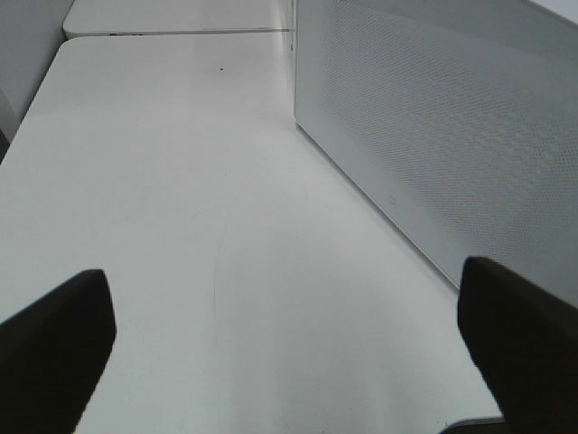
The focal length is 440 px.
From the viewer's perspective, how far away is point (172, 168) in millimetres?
498

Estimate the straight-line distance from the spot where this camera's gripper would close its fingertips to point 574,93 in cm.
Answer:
20.6

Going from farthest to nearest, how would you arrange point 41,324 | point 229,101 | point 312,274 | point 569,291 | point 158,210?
1. point 229,101
2. point 158,210
3. point 312,274
4. point 569,291
5. point 41,324

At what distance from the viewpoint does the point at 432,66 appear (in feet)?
1.035

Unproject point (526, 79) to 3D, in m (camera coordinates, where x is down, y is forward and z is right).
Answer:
(-0.067, 0.256, 0.136)

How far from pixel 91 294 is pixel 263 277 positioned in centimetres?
29.7

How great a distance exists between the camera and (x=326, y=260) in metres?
0.411

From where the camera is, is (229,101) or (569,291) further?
(229,101)

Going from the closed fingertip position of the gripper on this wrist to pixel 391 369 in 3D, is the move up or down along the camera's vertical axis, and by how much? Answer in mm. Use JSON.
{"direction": "down", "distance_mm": 100}

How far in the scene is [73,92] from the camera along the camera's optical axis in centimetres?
60.2

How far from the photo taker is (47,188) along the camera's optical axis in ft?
1.583

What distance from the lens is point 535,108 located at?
25.7 cm

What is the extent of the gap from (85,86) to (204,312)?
15.71 inches

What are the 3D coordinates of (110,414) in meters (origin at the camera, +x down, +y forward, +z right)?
(0.156, 0.324, -0.127)

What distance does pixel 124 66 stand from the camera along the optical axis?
644mm

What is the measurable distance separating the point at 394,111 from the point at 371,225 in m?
0.119

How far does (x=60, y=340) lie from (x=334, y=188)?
15.37 inches

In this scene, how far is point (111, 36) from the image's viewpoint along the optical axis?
70.4cm

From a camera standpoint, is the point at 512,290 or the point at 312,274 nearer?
the point at 512,290

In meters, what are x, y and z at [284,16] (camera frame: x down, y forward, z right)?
(-0.292, 0.726, -0.004)

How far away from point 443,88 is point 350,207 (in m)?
0.170

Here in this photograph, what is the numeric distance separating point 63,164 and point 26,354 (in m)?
0.476

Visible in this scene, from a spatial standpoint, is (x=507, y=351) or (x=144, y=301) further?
(x=144, y=301)

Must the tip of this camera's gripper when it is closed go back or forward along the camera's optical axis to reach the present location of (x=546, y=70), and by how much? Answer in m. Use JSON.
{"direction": "forward", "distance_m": 0.122}

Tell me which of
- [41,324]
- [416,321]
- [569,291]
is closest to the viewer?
[41,324]

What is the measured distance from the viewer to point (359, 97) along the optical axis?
40.6 centimetres

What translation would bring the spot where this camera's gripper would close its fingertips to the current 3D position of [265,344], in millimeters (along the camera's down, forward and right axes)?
(86, 237, -17)
